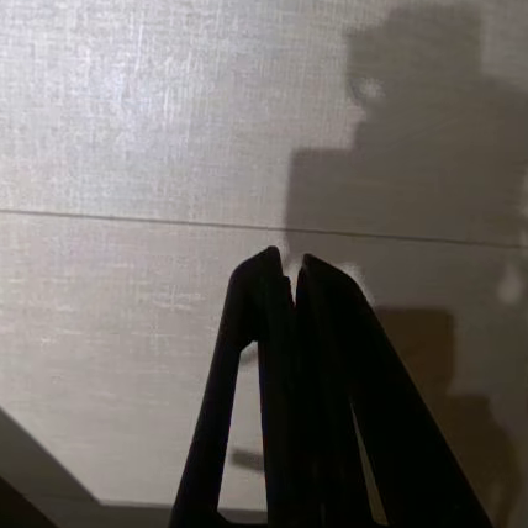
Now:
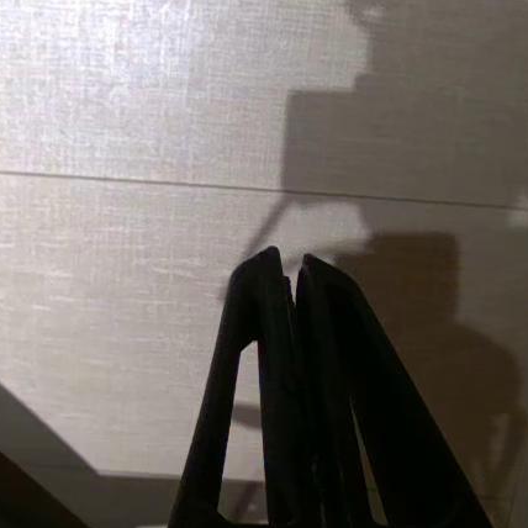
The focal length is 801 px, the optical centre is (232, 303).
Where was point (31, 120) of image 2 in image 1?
[43, 162]
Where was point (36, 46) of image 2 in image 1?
[49, 94]
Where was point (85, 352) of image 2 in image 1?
[90, 383]
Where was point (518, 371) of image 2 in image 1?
[504, 401]
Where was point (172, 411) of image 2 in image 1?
[172, 441]
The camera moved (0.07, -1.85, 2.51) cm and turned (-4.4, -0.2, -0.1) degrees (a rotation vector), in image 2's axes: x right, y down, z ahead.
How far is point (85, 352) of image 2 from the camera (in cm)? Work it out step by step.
Same point in image 1: (90, 383)
Lens distortion: small
With the camera's turn undone = (90, 383) rotated by (4.4, 0.2, 0.1) degrees = (93, 321)
Disparity in y = 321 - 352 = -31 px
Pixels from centre = 321 - 303 = 18 px
Depth = (focal length * move down - pixels from centre * move ahead) / disparity = (801 * (-1.85) - 18 * 2.51) / (-31) = (-1481.85 - 45.18) / (-31) = -1527.03 / (-31) = 49.3 cm
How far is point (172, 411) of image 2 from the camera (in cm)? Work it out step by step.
Same point in image 1: (172, 441)
Lens distortion: small
With the camera's turn undone = (172, 441) rotated by (4.4, 0.2, 0.1) degrees = (175, 378)
Disparity in y = 378 - 411 = -33 px
Pixels from centre = 378 - 303 = 75 px
Depth = (focal length * move down - pixels from centre * move ahead) / disparity = (801 * (-1.85) - 75 * 2.51) / (-33) = (-1481.85 - 188.25) / (-33) = -1670.1 / (-33) = 50.6 cm
